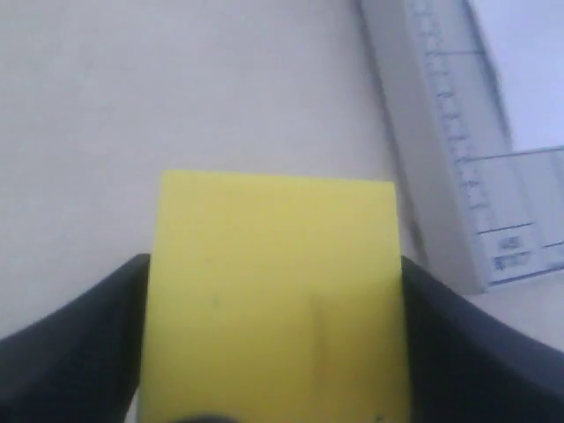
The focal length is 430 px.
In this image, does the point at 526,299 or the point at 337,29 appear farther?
the point at 337,29

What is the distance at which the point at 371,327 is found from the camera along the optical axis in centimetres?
10.0

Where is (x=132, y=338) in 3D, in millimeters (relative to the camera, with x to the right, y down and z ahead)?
(-33, 33, 99)

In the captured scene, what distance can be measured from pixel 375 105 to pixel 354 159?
34 millimetres

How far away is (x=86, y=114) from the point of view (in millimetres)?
190

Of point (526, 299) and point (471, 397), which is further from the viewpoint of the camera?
point (526, 299)

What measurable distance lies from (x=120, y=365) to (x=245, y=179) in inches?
1.94

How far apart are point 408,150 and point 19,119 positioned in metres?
0.171

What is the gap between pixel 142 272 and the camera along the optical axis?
10.3 cm

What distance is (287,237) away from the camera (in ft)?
0.341

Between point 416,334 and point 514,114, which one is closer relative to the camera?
point 416,334

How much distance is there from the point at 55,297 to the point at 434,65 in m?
0.184

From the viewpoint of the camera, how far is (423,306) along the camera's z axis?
97mm

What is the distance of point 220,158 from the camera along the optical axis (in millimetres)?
197

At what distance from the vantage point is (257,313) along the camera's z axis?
9.8 cm

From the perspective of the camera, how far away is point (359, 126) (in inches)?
8.62

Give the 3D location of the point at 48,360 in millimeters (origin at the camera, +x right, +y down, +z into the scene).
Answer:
(-34, 25, 64)

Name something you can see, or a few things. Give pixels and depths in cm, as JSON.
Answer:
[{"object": "yellow cube", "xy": [273, 300], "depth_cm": 9.9}]
